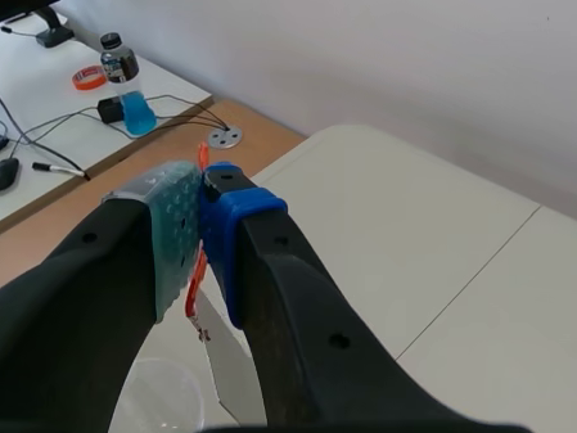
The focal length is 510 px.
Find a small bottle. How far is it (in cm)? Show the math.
Position in the image: (120, 63)
Endpoints: (108, 34), (147, 133)
Apparent size = √((147 − 108)² + (133 − 34)²) = 106 px
Real size ≈ 22.8 cm
Distance = focal length × real size ÷ apparent size = 510 × 22.8 ÷ 106 = 109.7 cm
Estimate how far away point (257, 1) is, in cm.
90.8
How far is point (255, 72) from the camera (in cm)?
103.2
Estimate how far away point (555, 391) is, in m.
0.381
